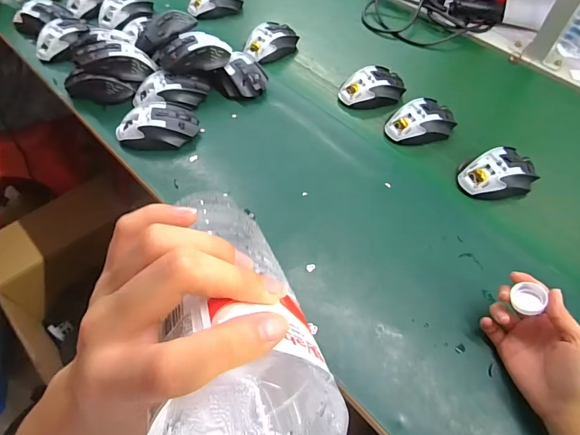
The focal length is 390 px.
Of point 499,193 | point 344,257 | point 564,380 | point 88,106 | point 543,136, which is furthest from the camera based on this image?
point 543,136

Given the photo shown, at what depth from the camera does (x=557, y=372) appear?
35.9cm

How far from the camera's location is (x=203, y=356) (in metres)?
0.115

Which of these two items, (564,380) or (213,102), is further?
(213,102)

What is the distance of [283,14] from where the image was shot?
2.725 ft

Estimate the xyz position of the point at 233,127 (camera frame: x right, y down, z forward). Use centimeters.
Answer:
(-9.0, -14.1, 60.8)

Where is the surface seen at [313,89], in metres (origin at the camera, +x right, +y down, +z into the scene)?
(0.040, -0.223, 0.673)

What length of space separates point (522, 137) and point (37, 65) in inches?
36.40

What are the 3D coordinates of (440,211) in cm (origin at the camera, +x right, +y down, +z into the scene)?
(20.5, -0.8, 52.4)

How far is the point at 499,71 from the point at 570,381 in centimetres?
62.3

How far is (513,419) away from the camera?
1.266 ft

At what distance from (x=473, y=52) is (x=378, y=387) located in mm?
687

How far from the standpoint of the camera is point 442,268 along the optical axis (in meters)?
0.479

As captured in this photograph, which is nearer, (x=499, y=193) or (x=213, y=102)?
(x=499, y=193)

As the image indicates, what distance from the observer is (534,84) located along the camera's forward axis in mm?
746

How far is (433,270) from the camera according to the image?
0.477m

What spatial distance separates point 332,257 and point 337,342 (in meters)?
0.103

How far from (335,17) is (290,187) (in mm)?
485

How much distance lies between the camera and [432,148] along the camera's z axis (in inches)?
24.00

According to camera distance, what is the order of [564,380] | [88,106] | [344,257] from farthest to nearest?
[88,106] → [344,257] → [564,380]

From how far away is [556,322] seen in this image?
0.370 metres

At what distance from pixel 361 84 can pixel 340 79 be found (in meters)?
0.063

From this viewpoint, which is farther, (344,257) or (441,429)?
(344,257)
